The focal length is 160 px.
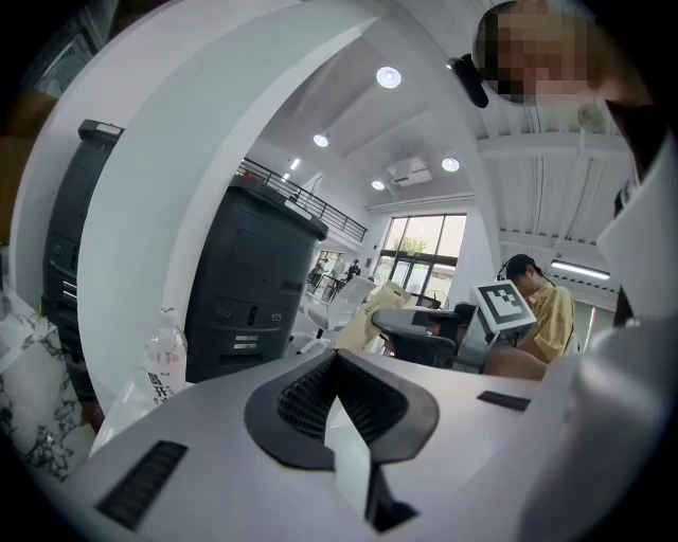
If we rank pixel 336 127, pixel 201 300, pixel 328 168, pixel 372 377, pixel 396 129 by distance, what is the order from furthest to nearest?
pixel 328 168
pixel 336 127
pixel 396 129
pixel 201 300
pixel 372 377

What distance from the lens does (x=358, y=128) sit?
3.725m

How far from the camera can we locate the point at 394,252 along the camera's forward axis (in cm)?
607.9

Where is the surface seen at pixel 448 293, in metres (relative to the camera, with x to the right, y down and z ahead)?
(3.147, 0.642, 3.954)

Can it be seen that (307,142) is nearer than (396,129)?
No

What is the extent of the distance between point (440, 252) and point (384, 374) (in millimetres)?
5724

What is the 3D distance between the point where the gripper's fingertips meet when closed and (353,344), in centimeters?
12.6

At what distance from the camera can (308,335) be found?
5.065 feet

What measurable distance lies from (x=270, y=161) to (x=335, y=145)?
2299mm

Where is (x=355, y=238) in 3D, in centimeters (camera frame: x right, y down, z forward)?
(83.0, -145.8, 706.7)

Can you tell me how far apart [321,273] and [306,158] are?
4.331 metres

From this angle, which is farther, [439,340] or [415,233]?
[415,233]

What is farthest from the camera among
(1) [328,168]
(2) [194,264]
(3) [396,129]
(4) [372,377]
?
(1) [328,168]

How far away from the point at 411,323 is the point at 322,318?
1.204 m

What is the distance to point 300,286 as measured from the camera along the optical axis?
736mm

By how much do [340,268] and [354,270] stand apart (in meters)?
0.580

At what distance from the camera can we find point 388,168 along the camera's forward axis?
15.772ft

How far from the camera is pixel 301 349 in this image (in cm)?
133.8

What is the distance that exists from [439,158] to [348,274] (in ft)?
16.552

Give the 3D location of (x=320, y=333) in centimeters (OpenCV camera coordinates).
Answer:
(-16.7, 63.9, 155.2)

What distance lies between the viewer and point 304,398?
0.236 ft

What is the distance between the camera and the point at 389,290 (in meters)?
0.235

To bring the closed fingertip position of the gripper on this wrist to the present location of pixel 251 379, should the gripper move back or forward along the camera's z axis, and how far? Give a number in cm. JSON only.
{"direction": "back", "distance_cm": 4.7}

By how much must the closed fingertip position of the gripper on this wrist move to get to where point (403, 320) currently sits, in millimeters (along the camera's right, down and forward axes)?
(73, 7, 72)

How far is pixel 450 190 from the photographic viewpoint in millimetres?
4083

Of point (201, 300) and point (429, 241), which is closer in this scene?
point (201, 300)

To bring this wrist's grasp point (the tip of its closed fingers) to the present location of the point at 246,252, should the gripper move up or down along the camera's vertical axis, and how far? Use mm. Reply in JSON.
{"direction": "up", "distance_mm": 118}
